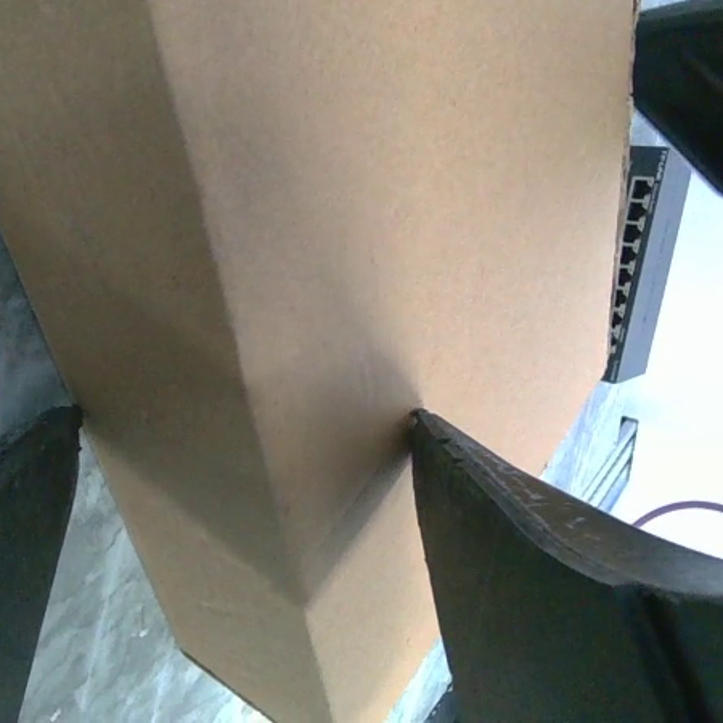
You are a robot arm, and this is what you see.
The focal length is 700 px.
Query: What distance lies between the paper box at (315, 243) and the tips of the gripper?
Result: 2.1 inches
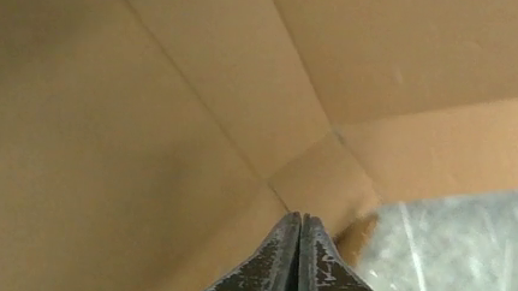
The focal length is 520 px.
Query: What distance lies between the cardboard at (176, 52) and the tips of the gripper?
Result: 5.3 inches
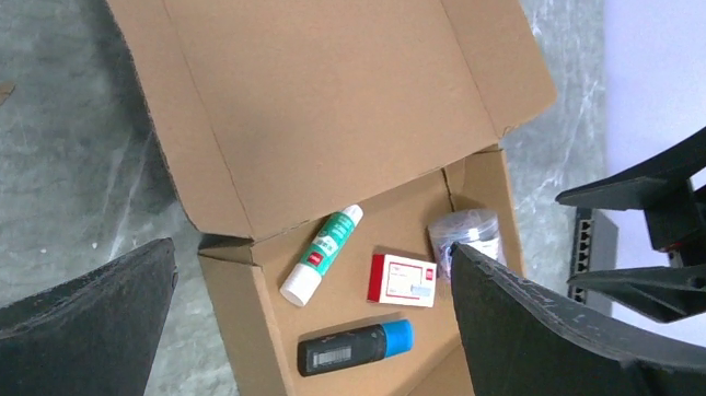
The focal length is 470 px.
Query: What distance lies between the box at (327, 72) and the tips of the gripper?
Result: 6.8 inches
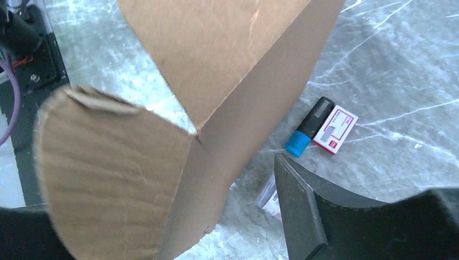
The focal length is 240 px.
Query: What distance lies between the small white-and-red packet at (336, 130) and the tips of the gripper?
Result: 10.0 inches
